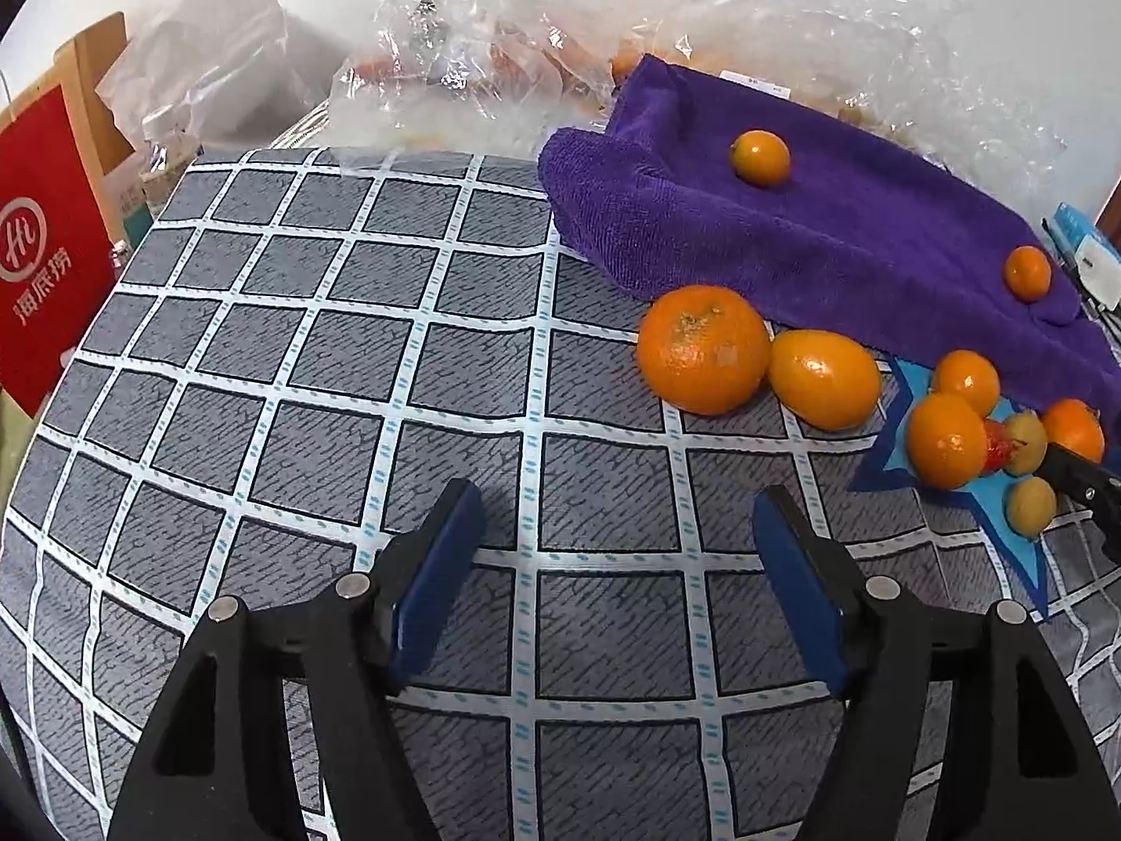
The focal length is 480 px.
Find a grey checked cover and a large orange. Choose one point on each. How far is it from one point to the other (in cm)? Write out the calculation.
Grey checked cover: pixel (323, 337), depth ~ 14.0 cm
Large orange: pixel (702, 351), depth ~ 13.5 cm
Offset in the image plane ~ 12.3 cm
Depth offset = 14.0 - 13.5 = 0.5 cm
Total distance = sqrt(offset in the image plane**2 + depth offset**2) = sqrt(12.3**2 + 0.5**2) = 12.3 cm
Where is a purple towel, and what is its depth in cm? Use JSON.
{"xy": [863, 217], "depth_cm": 26.4}
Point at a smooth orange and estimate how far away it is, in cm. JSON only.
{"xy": [946, 439], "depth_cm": 13.5}
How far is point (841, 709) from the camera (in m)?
0.09
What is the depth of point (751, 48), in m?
0.33
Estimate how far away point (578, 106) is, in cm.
24.9
